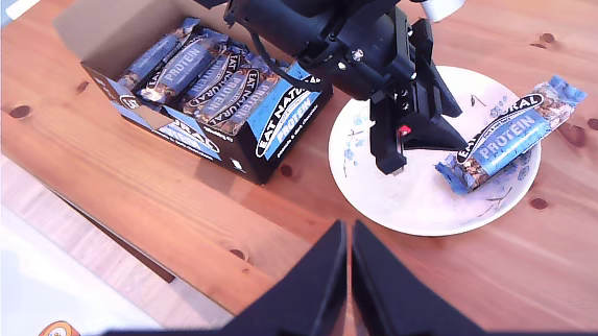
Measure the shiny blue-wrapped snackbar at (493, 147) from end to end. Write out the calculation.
Actual span ~ 13.4 cm
Endpoints: (449, 182), (572, 87)
Span in the image = sqrt((572 - 449)**2 + (182 - 87)**2) = 155 px
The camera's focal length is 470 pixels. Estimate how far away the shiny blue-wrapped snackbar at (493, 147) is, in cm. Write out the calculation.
Distance = focal length * actual span / span in the image = 470 * 13.4 / 155 = 40.6 cm
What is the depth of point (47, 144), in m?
0.581
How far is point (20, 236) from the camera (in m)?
0.483
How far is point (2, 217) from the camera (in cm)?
50.3
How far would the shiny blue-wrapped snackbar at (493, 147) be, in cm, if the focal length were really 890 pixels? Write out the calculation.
Distance = focal length * actual span / span in the image = 890 * 13.4 / 155 = 76.9 cm
